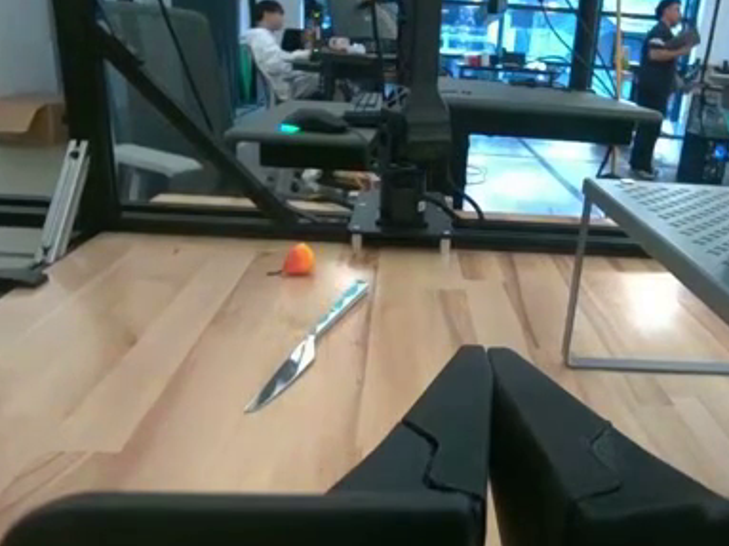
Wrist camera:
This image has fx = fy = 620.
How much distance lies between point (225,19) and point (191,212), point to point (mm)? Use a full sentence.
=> Going straight from point (225,19) to point (191,212) covers 5074 mm.
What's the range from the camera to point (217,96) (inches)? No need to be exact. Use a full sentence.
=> From where the picture was taken, point (217,96) is about 81 in away.
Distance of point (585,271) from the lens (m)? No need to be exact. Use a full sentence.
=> The camera sees point (585,271) at a depth of 0.69 m.
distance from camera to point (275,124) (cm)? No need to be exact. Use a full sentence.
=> Point (275,124) sits 117 cm from the camera.
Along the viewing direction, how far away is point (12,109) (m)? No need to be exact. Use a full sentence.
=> In camera coordinates, point (12,109) has a depth of 4.04 m.
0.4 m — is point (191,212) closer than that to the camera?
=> No.
